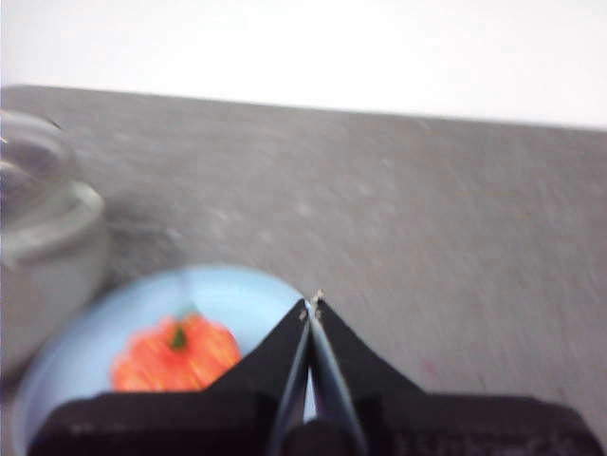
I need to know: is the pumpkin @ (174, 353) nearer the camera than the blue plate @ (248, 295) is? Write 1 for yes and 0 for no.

1

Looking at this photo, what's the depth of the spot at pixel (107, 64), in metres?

0.843 m

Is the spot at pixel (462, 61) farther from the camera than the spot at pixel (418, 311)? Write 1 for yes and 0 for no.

1

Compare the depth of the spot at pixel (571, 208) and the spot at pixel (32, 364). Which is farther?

The spot at pixel (571, 208)

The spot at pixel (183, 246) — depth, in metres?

0.440 m

